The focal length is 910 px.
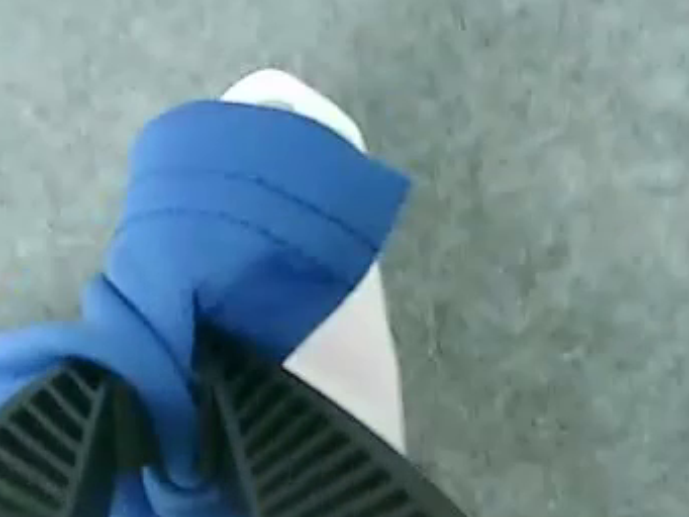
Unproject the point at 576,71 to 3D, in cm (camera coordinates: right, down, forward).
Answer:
(8.4, -6.9, 34.5)

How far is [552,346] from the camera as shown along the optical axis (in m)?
0.32

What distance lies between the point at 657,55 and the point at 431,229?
102 millimetres

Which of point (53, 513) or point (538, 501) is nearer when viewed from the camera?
point (53, 513)

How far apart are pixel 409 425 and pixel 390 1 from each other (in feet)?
0.55

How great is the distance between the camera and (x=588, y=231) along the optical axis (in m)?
0.33

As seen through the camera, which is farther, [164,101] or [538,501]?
[164,101]

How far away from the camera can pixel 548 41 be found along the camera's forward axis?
0.35m

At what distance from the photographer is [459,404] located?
0.32 m

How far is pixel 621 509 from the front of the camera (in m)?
0.30

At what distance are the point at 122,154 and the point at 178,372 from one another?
258 millimetres

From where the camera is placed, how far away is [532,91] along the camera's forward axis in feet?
1.13

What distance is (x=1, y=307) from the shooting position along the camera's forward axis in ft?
1.17

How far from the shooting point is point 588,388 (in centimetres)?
31.2

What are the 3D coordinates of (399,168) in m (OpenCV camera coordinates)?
(0.020, -0.034, 0.344)

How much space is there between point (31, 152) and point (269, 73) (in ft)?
0.36

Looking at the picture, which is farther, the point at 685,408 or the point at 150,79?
the point at 150,79

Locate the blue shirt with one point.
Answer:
[261,221]
